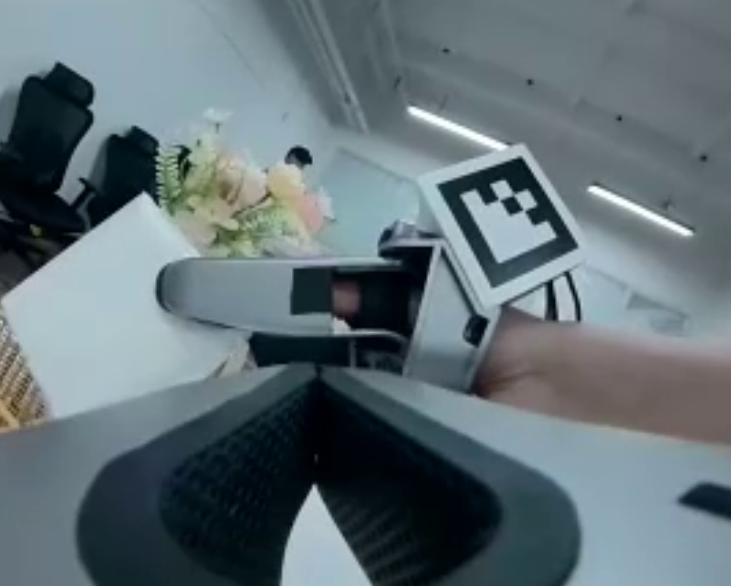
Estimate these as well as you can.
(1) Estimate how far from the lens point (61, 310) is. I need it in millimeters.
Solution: 163
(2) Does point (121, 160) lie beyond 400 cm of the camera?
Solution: No.
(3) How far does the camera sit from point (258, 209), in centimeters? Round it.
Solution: 32
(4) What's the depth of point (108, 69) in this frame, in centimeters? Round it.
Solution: 205
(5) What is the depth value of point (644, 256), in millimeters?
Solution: 4833
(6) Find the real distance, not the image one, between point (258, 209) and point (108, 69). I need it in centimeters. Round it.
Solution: 266
